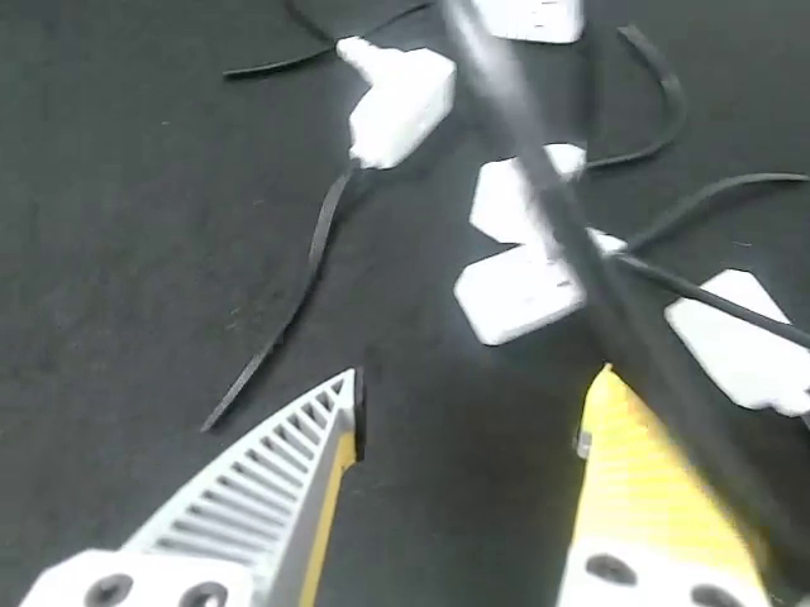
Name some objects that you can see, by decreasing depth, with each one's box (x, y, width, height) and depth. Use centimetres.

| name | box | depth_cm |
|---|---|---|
| black cable | [586, 24, 102, 147] | 29.8 |
| black cable | [223, 0, 210, 81] | 28.5 |
| black cable | [624, 173, 186, 79] | 26.9 |
| white plastic connector | [337, 38, 119, 131] | 25.0 |
| black cable | [200, 162, 159, 270] | 24.6 |
| white plastic connector | [470, 144, 116, 101] | 23.5 |
| white plastic connector | [454, 230, 171, 115] | 22.0 |
| white plastic connector | [666, 269, 144, 147] | 21.7 |

